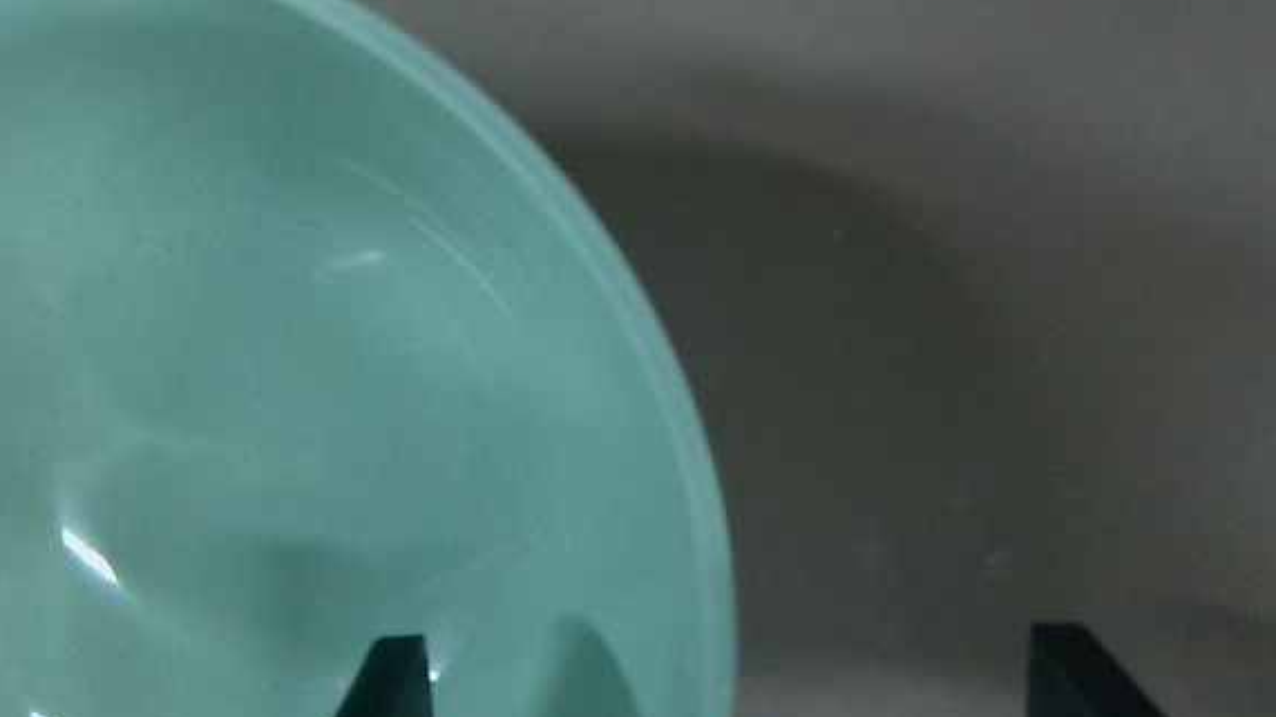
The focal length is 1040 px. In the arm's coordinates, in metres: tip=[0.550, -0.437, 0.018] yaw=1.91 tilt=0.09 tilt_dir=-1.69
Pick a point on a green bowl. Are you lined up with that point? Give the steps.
Green bowl: pixel (296, 374)
Spot straight below the gripper: (724, 627)
Gap right in the picture ~ -0.069 m
Gap up in the picture ~ 0.045 m
Picture right, in the arm's axes = (cos(yaw), sin(yaw)) = (cos(1.91), sin(1.91)) = (-0.333, 0.943)
Picture up, in the arm's axes = (-sin(yaw), cos(yaw)) = (-0.943, -0.333)
Move = gap right * picture right + gap up * picture up = -0.069 * (-0.333, 0.943) + 0.045 * (-0.943, -0.333) = (-0.019, -0.080) m
Goal = tip + move = (0.550, -0.437) + (-0.019, -0.080) = (0.531, -0.517) m
Distance to move = sqrt((-0.019)**2 + (-0.080)**2) = 0.082 m
Lined up (within 0.02 m)? 0.082 >= 0.02, so no
